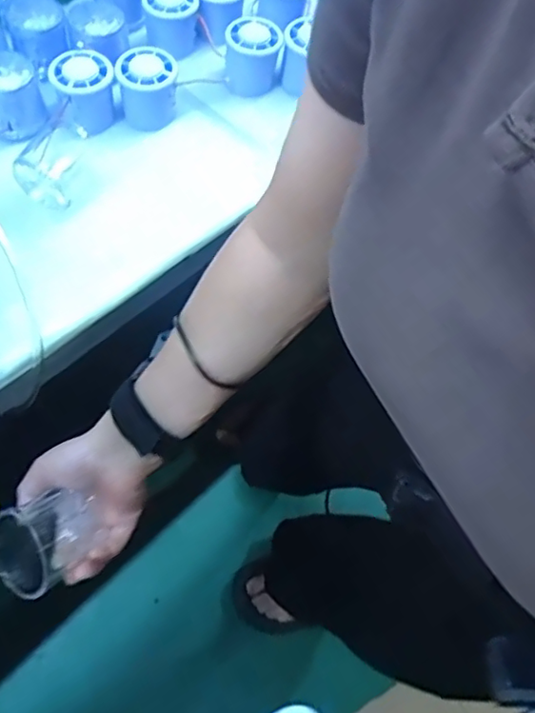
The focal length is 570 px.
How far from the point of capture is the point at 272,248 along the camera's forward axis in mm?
330

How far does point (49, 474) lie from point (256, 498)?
0.78 meters

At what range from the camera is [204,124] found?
54.6cm

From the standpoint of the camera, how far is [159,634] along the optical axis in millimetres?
1069

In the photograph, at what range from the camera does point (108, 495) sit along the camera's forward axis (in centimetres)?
43.5

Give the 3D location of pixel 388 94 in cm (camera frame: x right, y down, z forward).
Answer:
(3.9, -8.6, 17.5)

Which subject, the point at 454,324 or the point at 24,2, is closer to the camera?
the point at 454,324

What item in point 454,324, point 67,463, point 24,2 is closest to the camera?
point 454,324

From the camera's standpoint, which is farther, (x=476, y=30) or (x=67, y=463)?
(x=67, y=463)

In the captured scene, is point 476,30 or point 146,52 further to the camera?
point 146,52

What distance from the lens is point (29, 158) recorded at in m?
0.44

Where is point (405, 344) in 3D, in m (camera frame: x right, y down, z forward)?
(0.045, -0.007, 0.197)

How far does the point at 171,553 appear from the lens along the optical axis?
3.637 feet

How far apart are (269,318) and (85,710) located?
930mm

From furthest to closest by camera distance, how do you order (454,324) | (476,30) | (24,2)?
1. (24,2)
2. (454,324)
3. (476,30)

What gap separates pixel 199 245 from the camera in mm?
482

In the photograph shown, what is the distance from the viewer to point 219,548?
1.13m

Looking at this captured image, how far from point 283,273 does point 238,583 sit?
2.902ft

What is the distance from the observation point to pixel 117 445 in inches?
16.20

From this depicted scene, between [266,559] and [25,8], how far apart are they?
976 millimetres

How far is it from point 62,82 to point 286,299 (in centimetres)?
30.1

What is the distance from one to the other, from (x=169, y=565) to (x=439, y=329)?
1013 millimetres

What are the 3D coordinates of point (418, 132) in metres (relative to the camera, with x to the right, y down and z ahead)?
(0.047, -0.072, 0.173)
